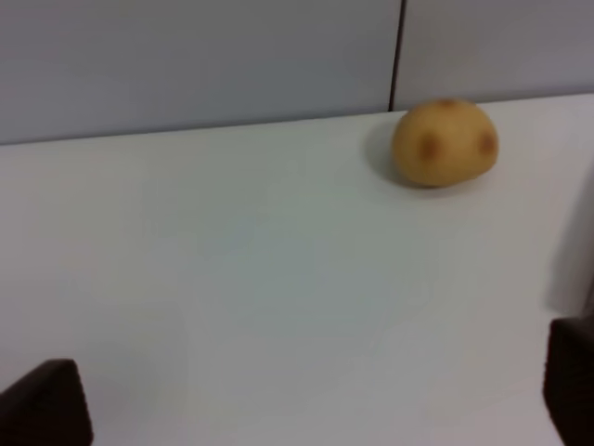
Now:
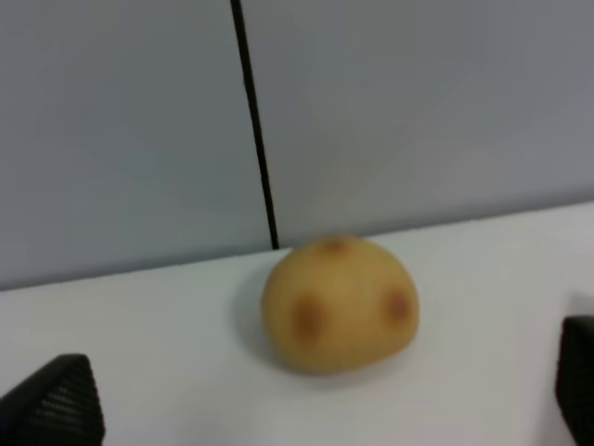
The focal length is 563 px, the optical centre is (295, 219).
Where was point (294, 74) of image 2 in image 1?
[457, 13]
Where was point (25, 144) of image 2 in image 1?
[263, 54]
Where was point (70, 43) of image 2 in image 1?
out of view
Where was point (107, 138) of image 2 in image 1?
[316, 54]
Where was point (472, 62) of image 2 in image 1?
[591, 12]
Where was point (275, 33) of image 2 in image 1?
out of view
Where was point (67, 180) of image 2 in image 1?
[282, 82]
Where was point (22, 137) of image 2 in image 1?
[262, 49]
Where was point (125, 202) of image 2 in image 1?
[317, 100]
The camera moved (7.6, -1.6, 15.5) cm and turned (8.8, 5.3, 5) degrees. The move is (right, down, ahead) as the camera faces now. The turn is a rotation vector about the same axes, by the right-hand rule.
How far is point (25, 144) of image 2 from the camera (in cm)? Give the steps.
Same point in image 1: (263, 54)
Lens distortion: small
Corrected for the turn = (263, 54) rotated by (-8.8, -5.3, -5) degrees = (202, 149)
Shift in x = 202 - 25 = 177 px
Pixels from centre = 202 - 295 = -93 px
Depth = (focal length * move right - pixels from centre * move ahead) / shift = (563 * 7.6 - (-93) * 15.5) / 177 = (4278.8 - (-1441.5)) / 177 = 5720.3 / 177 = 32.3 cm
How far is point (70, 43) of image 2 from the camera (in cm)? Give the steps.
Same point in image 1: out of view, so can't triangulate
Depth by eye ~ 30.4 cm
